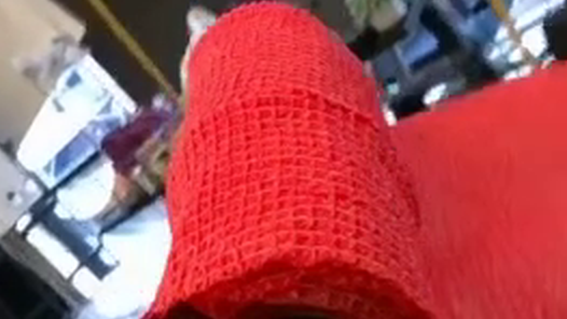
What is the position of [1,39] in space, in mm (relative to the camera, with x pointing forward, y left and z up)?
(3951, 1681, 717)

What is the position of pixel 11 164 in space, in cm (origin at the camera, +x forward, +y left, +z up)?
(450.5, 185.1, -3.2)

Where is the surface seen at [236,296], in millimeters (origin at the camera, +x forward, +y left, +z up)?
(92, 7, -18)

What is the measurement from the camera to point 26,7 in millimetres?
3810

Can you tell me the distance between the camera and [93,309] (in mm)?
4895

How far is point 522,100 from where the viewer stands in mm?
193

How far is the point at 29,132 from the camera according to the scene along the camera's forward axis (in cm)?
421.5

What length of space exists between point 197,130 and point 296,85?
1.9cm

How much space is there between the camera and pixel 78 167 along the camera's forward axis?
13.967 feet

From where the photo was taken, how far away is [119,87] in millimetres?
3911

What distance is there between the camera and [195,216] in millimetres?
104

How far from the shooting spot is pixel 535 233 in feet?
0.550

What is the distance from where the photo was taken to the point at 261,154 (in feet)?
0.358
